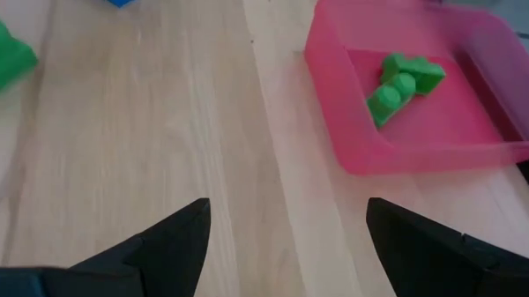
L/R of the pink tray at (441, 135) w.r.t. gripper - Right
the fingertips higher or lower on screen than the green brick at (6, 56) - Lower
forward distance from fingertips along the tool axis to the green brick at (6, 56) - 119 mm
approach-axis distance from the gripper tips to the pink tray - 209 mm
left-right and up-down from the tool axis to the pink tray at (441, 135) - 189 mm right; 29 mm down
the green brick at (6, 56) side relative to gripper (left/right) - Left
